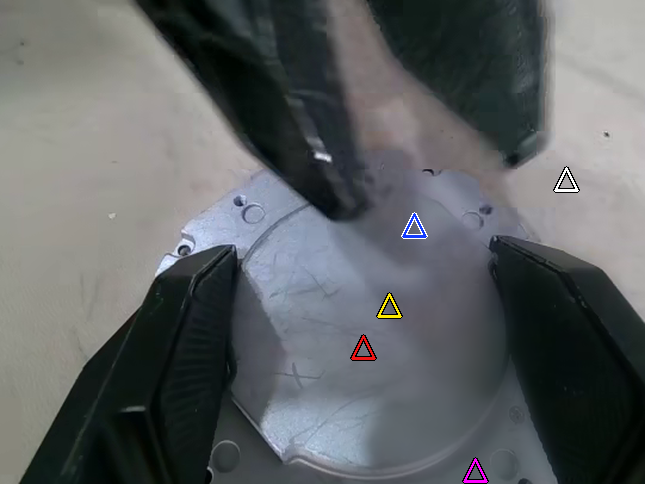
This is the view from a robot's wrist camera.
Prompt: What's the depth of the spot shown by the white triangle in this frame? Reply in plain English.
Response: Maybe 135 mm.

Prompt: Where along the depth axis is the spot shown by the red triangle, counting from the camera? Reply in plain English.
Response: Looks like 94 mm.

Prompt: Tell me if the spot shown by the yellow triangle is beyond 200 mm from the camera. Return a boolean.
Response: false

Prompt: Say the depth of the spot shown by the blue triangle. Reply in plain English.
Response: Estimated at 105 mm.

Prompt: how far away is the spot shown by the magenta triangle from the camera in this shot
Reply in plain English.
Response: The spot shown by the magenta triangle sits about 87 mm away.

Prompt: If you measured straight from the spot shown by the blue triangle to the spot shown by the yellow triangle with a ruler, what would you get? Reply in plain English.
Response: Roughly 19 mm.

